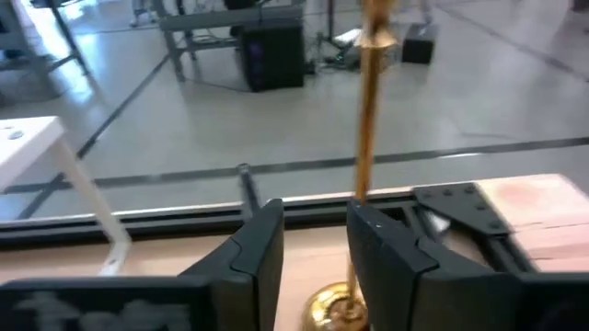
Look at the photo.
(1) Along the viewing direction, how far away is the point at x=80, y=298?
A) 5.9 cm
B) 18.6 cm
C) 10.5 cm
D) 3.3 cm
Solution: D
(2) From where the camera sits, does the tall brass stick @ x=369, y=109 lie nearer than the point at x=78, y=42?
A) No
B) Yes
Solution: B
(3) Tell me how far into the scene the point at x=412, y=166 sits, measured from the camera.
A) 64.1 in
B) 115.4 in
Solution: A
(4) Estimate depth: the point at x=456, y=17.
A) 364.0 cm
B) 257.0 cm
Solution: A
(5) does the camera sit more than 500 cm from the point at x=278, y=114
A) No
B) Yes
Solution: A
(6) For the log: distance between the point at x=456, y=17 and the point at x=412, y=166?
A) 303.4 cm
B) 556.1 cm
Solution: A
